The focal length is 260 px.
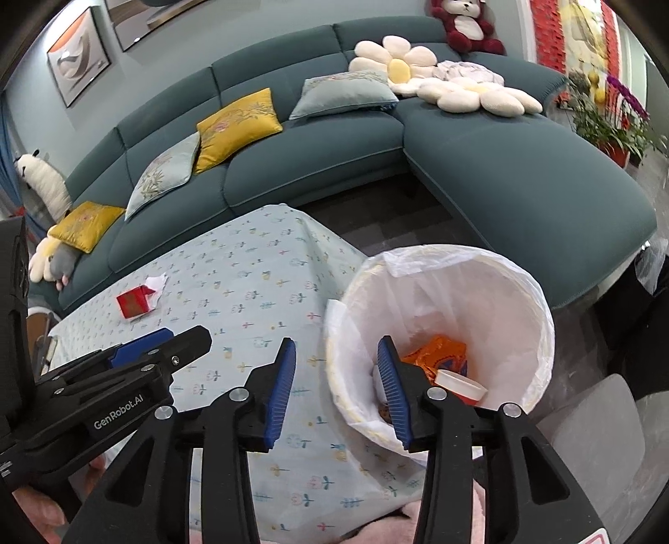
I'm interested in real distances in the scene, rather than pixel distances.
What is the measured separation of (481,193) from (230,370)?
0.599m

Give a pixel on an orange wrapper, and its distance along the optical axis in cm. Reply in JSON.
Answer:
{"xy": [439, 352], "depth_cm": 40.7}

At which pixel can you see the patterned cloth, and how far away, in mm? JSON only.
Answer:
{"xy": [251, 284], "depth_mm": 390}

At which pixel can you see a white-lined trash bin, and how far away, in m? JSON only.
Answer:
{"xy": [515, 288], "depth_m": 0.260}

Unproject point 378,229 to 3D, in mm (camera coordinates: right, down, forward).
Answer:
(175, -216, 1049)

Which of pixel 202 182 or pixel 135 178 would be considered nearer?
pixel 202 182

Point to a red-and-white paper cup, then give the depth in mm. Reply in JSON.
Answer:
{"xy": [460, 383], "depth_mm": 310}

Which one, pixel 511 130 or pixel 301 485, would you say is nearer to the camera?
pixel 301 485

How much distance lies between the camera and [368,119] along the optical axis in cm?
83.1

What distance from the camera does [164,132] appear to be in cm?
106.6

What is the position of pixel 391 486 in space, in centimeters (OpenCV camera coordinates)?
(6.0, 22.0, 21.0)

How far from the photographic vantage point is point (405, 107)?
0.859 metres

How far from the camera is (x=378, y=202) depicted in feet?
3.770

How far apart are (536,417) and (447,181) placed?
0.688 m

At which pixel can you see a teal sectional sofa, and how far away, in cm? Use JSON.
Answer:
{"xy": [335, 155], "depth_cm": 82.8}

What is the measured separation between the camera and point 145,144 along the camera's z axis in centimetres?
107.0

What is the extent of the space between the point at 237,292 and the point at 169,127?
138.0 centimetres

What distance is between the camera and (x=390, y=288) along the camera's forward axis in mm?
336

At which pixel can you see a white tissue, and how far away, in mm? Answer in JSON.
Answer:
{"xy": [159, 284], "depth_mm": 464}

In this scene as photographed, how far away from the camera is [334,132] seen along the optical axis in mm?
823

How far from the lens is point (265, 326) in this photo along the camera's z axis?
0.335m

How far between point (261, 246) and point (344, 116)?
0.732m

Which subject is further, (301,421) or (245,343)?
(245,343)
